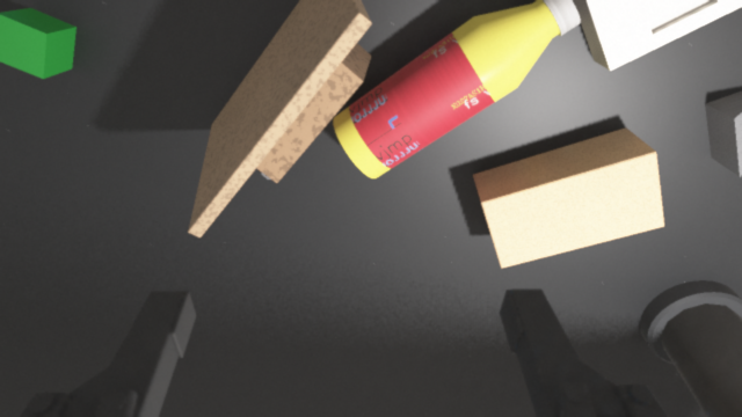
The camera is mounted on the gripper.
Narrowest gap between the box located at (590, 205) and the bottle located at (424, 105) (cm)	5.5 cm
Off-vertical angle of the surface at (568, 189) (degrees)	90 deg
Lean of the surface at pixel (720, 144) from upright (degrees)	0 deg
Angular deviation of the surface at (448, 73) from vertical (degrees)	63 deg
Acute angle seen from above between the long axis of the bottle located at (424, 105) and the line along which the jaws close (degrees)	38 deg
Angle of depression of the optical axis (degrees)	61 deg
